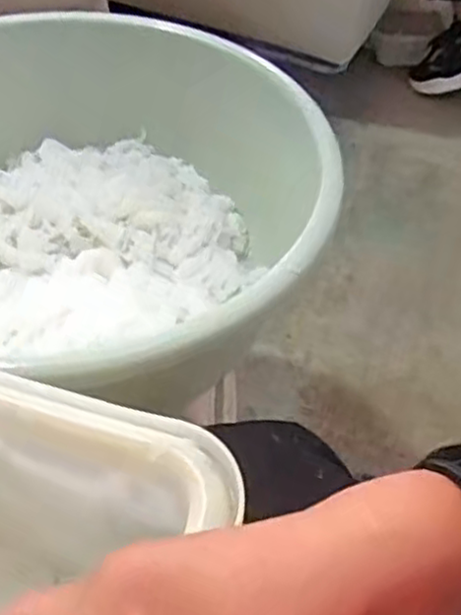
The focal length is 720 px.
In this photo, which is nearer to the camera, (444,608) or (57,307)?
(444,608)

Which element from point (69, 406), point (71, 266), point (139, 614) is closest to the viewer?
point (139, 614)

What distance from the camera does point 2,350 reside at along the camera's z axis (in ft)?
1.98

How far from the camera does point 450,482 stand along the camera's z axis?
258mm

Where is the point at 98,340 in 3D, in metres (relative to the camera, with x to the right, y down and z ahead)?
(-0.100, 0.027, 0.553)

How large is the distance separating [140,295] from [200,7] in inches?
45.78

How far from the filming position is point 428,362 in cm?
109.7

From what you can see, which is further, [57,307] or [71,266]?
[71,266]

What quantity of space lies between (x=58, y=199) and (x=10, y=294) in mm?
138

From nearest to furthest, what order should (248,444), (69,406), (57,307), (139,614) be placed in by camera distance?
(139,614) → (69,406) → (248,444) → (57,307)

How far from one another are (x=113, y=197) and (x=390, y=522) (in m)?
0.59

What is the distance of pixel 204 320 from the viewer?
0.53 m

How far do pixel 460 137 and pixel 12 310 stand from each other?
1.05 metres

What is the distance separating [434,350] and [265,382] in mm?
286

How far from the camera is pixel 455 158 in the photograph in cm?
138.0

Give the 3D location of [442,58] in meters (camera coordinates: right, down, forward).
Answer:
(0.419, -0.484, 1.458)

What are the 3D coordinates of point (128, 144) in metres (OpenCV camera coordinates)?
(-0.115, -0.181, 0.846)

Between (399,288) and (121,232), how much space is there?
1.938 feet

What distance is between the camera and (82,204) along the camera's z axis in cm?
75.5

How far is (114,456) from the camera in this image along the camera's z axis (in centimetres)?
41.5

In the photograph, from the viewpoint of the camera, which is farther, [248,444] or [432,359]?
[432,359]

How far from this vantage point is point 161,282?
685 mm

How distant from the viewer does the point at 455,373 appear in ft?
3.56
